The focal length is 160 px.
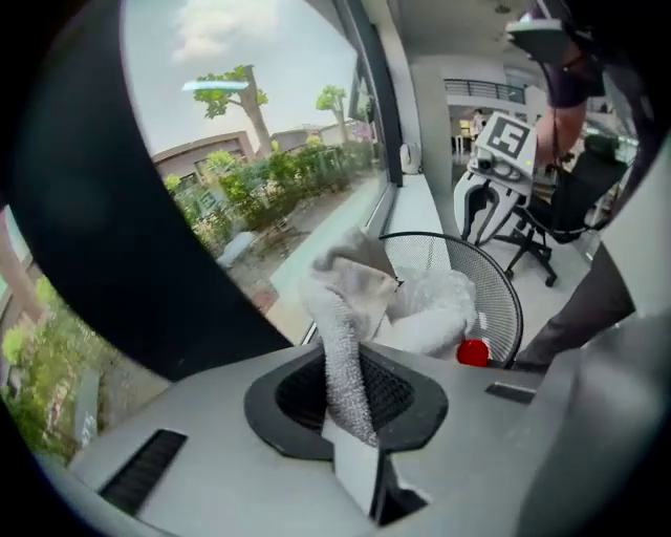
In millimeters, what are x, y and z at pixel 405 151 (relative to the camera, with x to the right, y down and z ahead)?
(759, -1329, 1486)

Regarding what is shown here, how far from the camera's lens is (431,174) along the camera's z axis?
1708 mm

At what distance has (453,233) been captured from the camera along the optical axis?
3.920 feet

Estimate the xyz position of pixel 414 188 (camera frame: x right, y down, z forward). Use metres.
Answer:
(0.662, -0.694, 1.215)

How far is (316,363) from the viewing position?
86 mm

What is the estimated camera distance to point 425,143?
4.899 feet

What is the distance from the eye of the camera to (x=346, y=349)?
0.10 metres

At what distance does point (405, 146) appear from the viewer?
4.820ft

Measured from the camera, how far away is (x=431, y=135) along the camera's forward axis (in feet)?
4.61

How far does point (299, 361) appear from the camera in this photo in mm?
79

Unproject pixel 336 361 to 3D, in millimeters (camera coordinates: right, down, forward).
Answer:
(-2, 60, 92)

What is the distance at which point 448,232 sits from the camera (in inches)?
48.29
